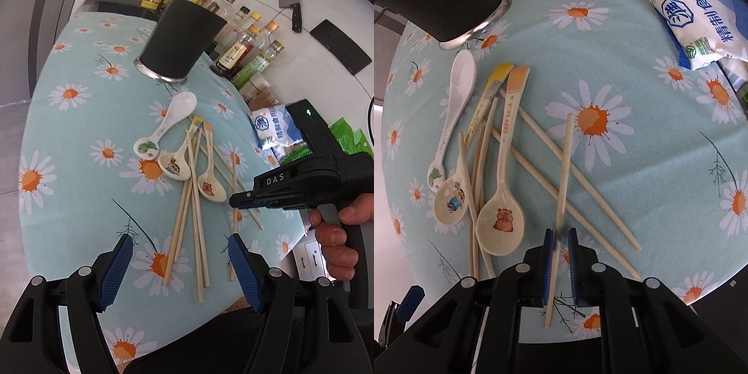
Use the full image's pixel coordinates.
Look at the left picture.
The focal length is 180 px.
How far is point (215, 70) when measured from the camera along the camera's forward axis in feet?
1.423

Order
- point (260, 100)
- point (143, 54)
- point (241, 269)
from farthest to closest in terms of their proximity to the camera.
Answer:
point (260, 100) → point (143, 54) → point (241, 269)

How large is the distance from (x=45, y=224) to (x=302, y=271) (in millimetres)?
2104

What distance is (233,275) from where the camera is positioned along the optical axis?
19.7cm

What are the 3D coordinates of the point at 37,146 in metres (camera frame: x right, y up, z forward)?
(-0.160, 0.045, 0.137)

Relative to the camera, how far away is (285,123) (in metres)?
0.355

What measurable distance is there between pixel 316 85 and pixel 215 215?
1.405 feet

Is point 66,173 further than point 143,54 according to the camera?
No

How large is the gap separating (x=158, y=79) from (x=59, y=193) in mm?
261

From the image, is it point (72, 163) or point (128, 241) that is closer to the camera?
point (128, 241)

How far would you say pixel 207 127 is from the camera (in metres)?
0.278

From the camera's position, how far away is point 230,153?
11.59 inches

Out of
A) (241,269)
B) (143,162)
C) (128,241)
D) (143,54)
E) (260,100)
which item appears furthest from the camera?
(260,100)

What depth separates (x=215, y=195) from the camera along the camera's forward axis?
23.0 cm

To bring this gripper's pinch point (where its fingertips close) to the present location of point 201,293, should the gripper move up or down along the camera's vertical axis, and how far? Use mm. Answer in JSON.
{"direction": "down", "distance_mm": 74}

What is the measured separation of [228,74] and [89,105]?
42.7cm

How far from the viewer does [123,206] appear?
0.546 ft

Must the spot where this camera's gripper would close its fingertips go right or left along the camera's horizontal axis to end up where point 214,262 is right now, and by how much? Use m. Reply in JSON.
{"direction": "right", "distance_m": 0.036}

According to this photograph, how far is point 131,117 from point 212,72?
0.352 m

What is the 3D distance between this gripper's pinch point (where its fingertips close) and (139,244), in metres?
0.054

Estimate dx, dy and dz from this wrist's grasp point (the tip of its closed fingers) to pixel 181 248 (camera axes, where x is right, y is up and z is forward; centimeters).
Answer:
(-0.3, -2.5, 5.0)

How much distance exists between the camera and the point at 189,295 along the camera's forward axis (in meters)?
0.160

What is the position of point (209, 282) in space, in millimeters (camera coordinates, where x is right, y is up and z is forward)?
(25, -104, 174)

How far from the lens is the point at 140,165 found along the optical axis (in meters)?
0.196

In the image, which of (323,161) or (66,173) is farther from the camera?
(66,173)

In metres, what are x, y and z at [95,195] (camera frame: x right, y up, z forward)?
(-0.088, -0.007, 0.156)

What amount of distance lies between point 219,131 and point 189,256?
0.220 m
